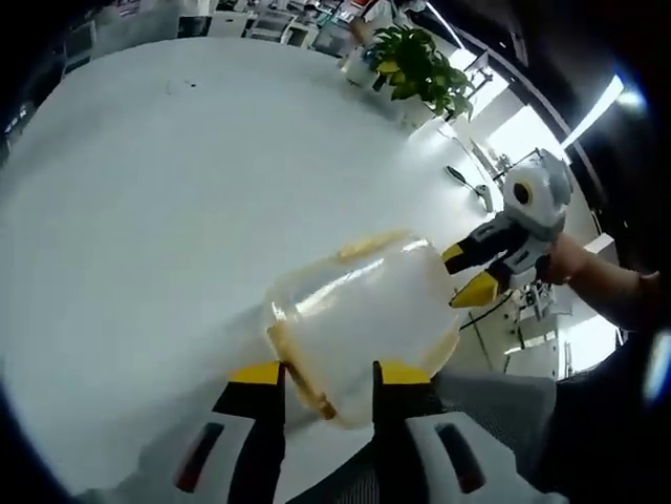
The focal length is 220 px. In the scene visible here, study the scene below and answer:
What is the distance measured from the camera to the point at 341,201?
11.22 inches

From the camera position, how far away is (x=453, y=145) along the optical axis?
93.3 cm

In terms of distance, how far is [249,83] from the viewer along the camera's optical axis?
0.328m

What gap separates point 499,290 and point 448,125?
1.710m

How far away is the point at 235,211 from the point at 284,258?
0.231 ft

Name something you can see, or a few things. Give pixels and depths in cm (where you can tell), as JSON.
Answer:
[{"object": "potted plant", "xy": [419, 63]}, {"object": "clear plastic food container", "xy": [362, 310]}, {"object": "yellow latch", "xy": [304, 383], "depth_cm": 11.2}, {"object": "white table", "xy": [157, 210], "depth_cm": 16.2}]

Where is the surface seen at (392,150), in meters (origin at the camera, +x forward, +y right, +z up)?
(0.450, 0.137, 0.248)

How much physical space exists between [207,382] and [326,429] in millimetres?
110

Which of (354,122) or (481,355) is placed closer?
(354,122)

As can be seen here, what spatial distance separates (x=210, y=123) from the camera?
0.237 metres

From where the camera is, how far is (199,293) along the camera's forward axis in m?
0.158

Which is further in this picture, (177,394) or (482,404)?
(482,404)

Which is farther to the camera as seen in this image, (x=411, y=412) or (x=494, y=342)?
(x=494, y=342)

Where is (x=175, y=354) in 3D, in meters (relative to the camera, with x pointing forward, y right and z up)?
(0.127, -0.120, -0.072)

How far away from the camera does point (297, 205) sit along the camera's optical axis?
0.246 m

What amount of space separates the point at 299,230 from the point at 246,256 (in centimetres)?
6.5

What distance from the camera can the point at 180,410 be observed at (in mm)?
109

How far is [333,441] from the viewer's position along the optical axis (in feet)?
0.499
